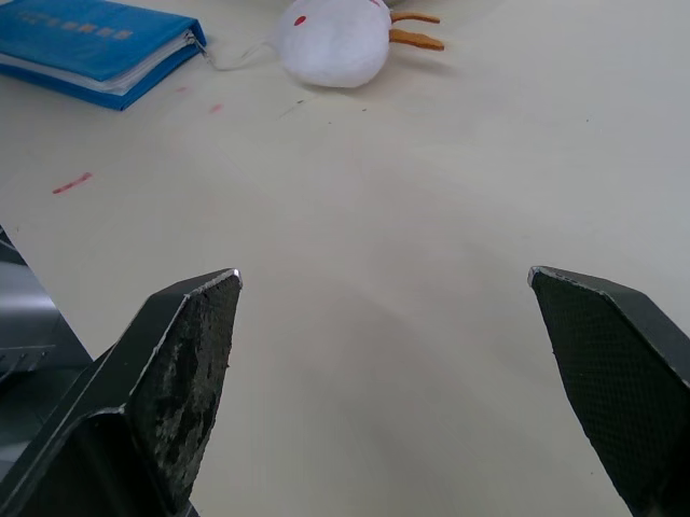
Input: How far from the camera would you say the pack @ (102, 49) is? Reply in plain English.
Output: Seen from the camera, the pack @ (102, 49) lies at a depth of 280 mm.
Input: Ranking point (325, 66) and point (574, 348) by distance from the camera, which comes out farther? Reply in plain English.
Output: Of point (325, 66) and point (574, 348), the camera is farther from point (325, 66).
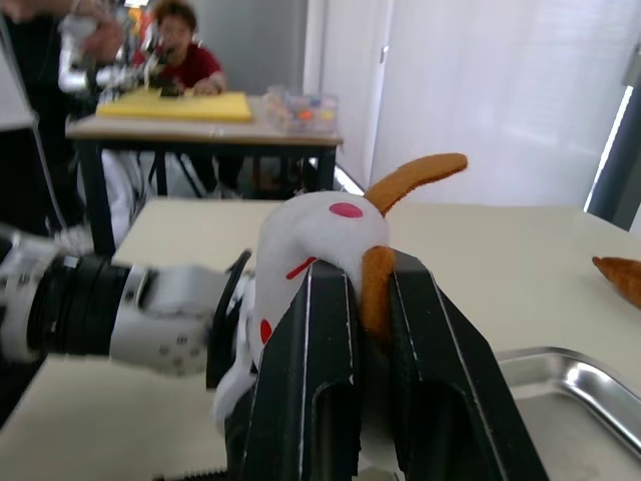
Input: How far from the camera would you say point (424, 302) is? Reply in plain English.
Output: Seen from the camera, point (424, 302) lies at a depth of 66 mm.
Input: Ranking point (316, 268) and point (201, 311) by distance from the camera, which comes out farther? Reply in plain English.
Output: Of point (316, 268) and point (201, 311), the camera is farther from point (201, 311).
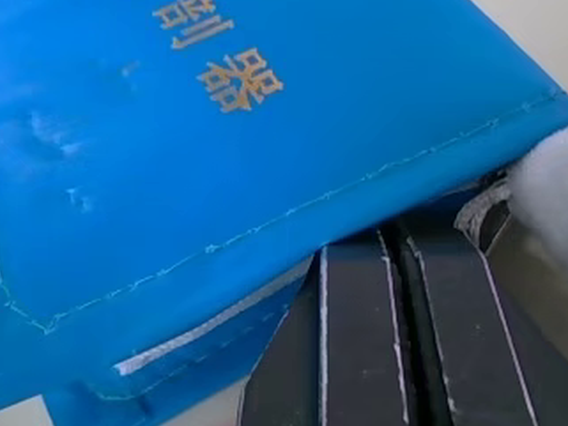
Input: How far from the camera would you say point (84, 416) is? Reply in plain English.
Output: Seen from the camera, point (84, 416) lies at a depth of 96 mm.
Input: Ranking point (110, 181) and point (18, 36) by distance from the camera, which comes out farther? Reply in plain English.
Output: Of point (110, 181) and point (18, 36), the camera is farther from point (18, 36).
